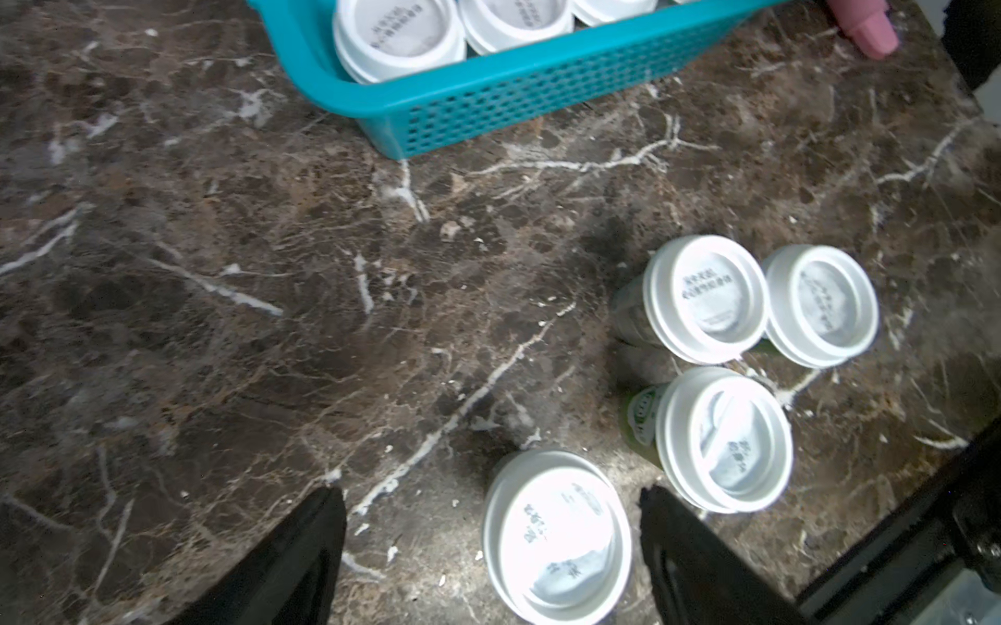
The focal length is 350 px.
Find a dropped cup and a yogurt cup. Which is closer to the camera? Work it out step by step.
Dropped cup: pixel (707, 426), depth: about 19.2 cm
Yogurt cup: pixel (558, 543), depth: about 16.7 cm
Comparison: 16.7 < 19.2
Answer: yogurt cup
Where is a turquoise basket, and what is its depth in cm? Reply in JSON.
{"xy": [422, 98], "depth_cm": 15.9}
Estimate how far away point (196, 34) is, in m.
0.250
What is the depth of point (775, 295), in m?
0.211
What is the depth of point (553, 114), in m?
0.292
